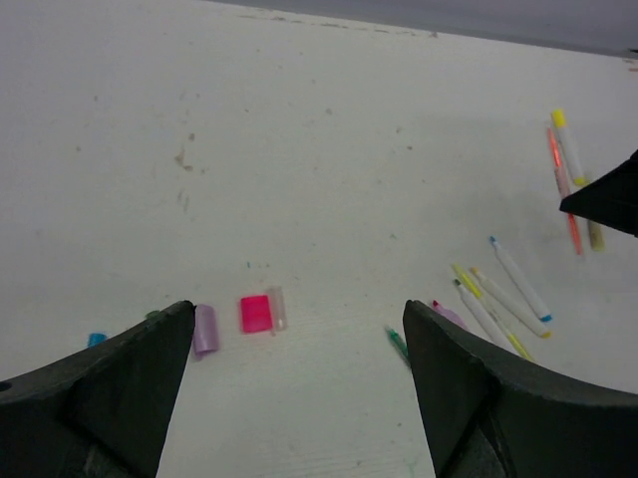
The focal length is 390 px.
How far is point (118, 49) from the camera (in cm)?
42.1
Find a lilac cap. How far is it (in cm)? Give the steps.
Location: (204, 336)
Edges: (206, 305), (206, 353)
Size in pixels = 353 − 305 = 48 px
True size ≈ 4.0 cm
Depth = focal length × true size / size in pixels = 390 × 4.0 / 48 = 32.5 cm
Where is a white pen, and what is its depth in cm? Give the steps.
Location: (536, 304)
Edges: (489, 238), (548, 321)
Size in pixels = √((548 − 489)² + (321 − 238)²) = 102 px
True size ≈ 11.2 cm
Depth = focal length × true size / size in pixels = 390 × 11.2 / 102 = 42.8 cm
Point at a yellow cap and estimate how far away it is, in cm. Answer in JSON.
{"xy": [556, 115], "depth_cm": 57.0}
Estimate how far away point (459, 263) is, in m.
0.435
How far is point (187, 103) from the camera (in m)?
0.419
